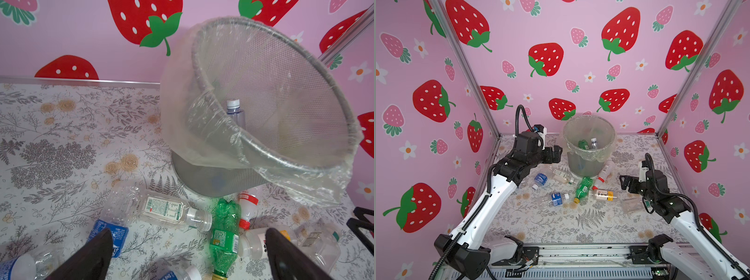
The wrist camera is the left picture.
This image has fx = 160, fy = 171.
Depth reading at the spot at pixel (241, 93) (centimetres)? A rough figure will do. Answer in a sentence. The depth at the spot at pixel (241, 93) is 39 cm.
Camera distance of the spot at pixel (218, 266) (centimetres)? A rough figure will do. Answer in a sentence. The spot at pixel (218, 266) sits 31 cm from the camera.
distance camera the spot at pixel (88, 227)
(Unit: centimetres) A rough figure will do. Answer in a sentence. The camera is separated from the spot at pixel (88, 227) by 32 cm.
